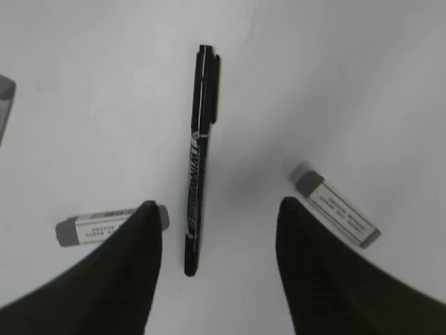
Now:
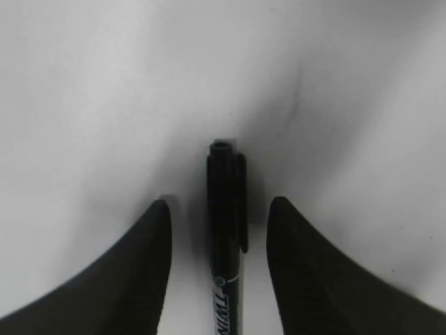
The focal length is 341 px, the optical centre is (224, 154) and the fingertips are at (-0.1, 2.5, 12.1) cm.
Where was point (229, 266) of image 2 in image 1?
[203, 124]
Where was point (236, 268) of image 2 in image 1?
[207, 130]
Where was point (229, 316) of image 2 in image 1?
[199, 163]
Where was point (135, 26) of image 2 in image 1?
out of view
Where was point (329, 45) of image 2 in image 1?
out of view
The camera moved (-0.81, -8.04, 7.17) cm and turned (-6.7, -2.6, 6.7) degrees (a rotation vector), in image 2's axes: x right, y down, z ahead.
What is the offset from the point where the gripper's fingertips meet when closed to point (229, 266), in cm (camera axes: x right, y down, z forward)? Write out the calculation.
In image 1: (203, 124)
Lens distortion: small
Corrected for the turn = (203, 124) rotated by (6.7, 2.6, -6.7) degrees = (212, 85)
Shift in y = 85 - 266 = -181 px
Pixels from centre = 85 - 154 = -69 px
Depth = (focal length * move down - pixels from centre * move ahead) / shift = (341 * (-8.04) - (-69) * 7.17) / (-181) = (-2741.64 - (-494.73)) / (-181) = -2246.91 / (-181) = 12.4 cm
Right of the camera = (x - centre x) * depth / focal length = (229 - 224) * 12.4 / 341 = 0.2 cm
Down from the camera = (y - centre y) * depth / focal length = (266 - 154) * 12.4 / 341 = 4.1 cm
Offset = (right, down, depth) - fingertips = (0.2, 4.1, 12.4) - (-0.1, 2.5, 12.1) = (0.3, 1.6, 0.3) cm
Between the fingers? maybe
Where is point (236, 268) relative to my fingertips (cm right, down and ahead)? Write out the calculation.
In image 1: (207, 130)
Lens distortion: small
Corrected for the turn = (207, 130) rotated by (6.7, 2.6, -6.7) degrees = (217, 91)
Shift in y = 91 - 268 = -177 px
Pixels from centre = 91 - 154 = -63 px
Depth = (focal length * move down - pixels from centre * move ahead) / shift = (341 * (-8.04) - (-63) * 7.17) / (-177) = (-2741.64 - (-451.71)) / (-177) = -2289.93 / (-177) = 12.9 cm
Right of the camera = (x - centre x) * depth / focal length = (236 - 224) * 12.9 / 341 = 0.5 cm
Down from the camera = (y - centre y) * depth / focal length = (268 - 154) * 12.9 / 341 = 4.3 cm
Offset = (right, down, depth) - fingertips = (0.5, 4.3, 12.9) - (-0.1, 2.5, 12.1) = (0.6, 1.8, 0.8) cm
Between the fingers? no
